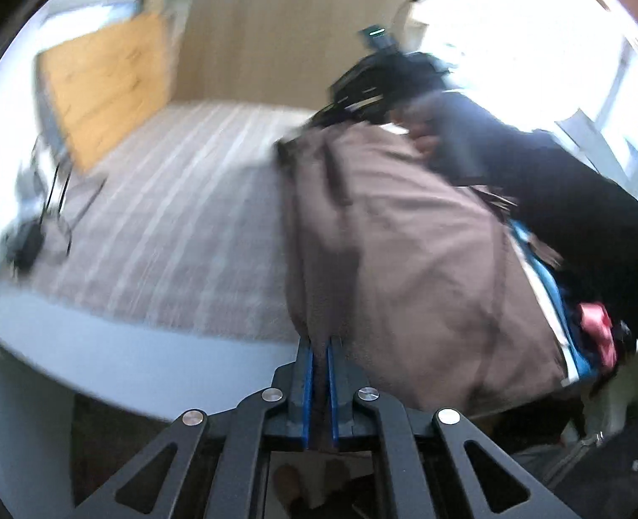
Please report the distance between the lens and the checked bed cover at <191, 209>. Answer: 27.2 cm
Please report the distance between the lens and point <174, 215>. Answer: 26.2 cm
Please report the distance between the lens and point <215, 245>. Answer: 24.7 cm
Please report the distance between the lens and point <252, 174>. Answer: 33.4 cm
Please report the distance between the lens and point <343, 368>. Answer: 9.1 cm
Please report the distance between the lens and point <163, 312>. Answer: 18.7 cm
